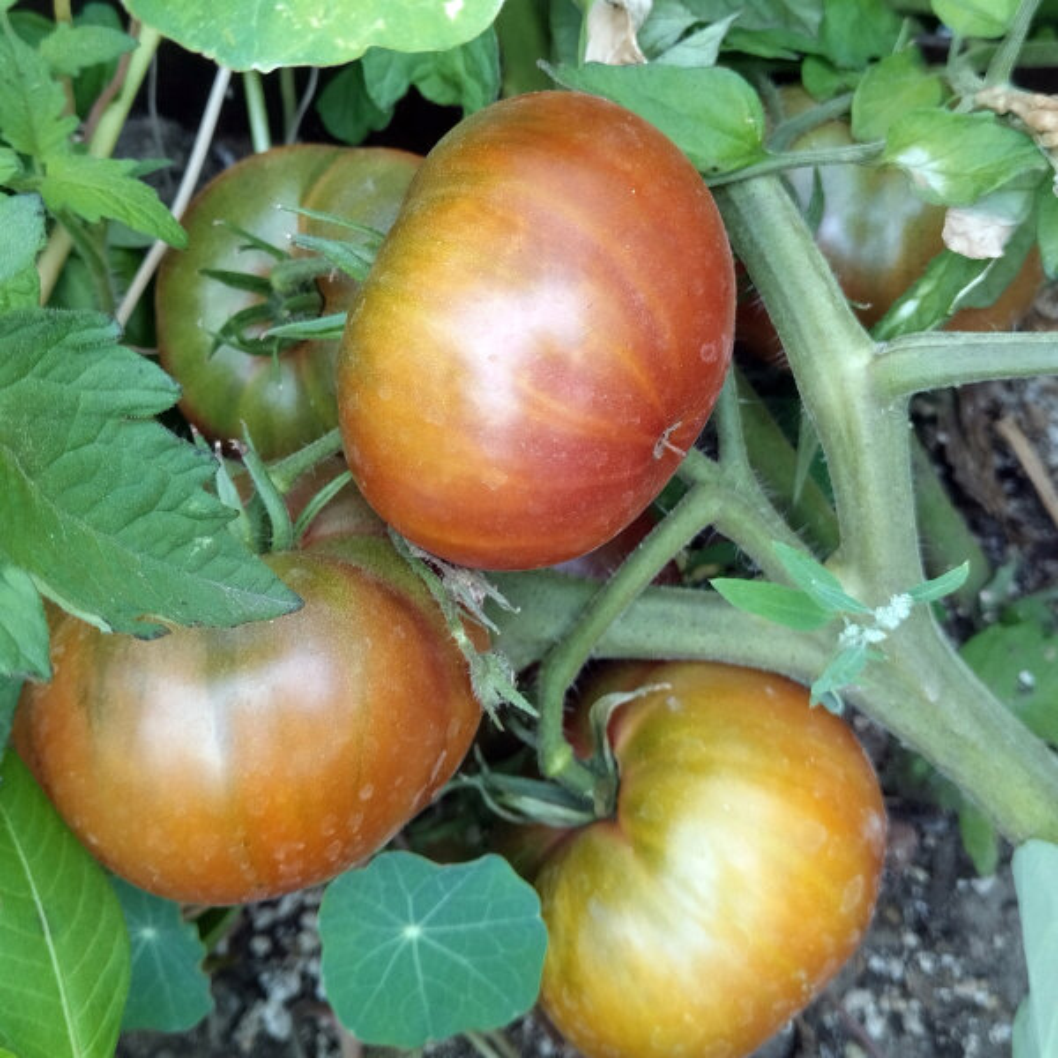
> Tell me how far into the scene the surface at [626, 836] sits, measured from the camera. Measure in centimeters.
Its depth is about 39.4 cm.
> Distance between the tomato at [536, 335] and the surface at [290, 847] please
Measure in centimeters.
roughly 10.8 cm
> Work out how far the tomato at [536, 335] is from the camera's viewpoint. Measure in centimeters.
The camera is 32.7 cm from the tomato at [536, 335].
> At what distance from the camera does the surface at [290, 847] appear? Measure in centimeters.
Approximately 35.7 cm.
